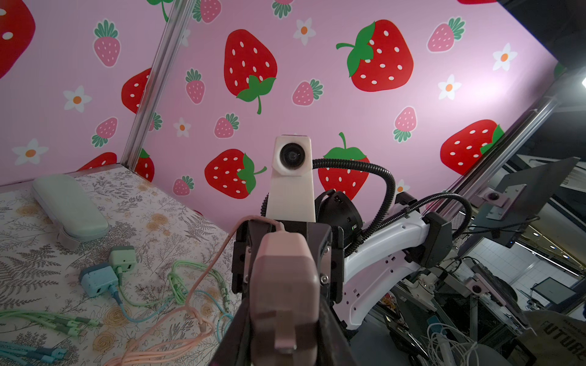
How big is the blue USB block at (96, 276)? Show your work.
Actual size ≈ 5.1 cm
Endpoints: (92, 265), (103, 292)
Apparent size = √((103 - 92)² + (292 - 265)²) = 29 px
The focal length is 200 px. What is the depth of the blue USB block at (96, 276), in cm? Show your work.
Distance = focal length × actual size / apparent size = 200 × 5.1 / 29 = 35.2 cm
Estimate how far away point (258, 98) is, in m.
0.655
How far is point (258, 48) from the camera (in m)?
0.616
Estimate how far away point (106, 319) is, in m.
0.348
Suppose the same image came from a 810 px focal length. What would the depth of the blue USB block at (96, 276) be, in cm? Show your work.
Distance = focal length × actual size / apparent size = 810 × 5.1 / 29 = 142.4 cm
